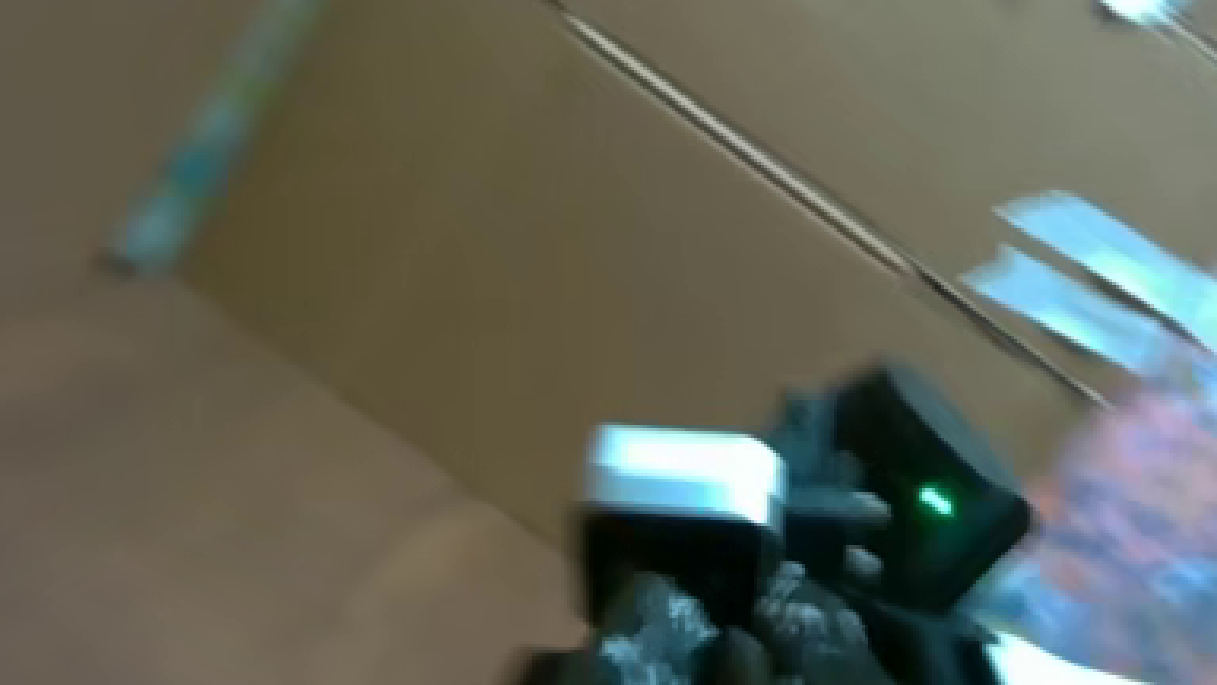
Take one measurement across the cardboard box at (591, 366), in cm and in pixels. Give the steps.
Actual span ≈ 42.6 cm
Edge pixels: (495, 501), (743, 157)
Span in pixels = √((743 - 495)² + (501 - 157)²) = 424 px
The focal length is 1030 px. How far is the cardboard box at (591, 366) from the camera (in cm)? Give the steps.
Depth = focal length × actual span / span in pixels = 1030 × 42.6 / 424 = 103.5 cm
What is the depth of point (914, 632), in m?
0.328
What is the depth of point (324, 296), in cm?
101.2
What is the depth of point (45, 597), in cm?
64.1
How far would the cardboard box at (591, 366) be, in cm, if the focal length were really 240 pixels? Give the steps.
Depth = focal length × actual span / span in pixels = 240 × 42.6 / 424 = 24.1 cm
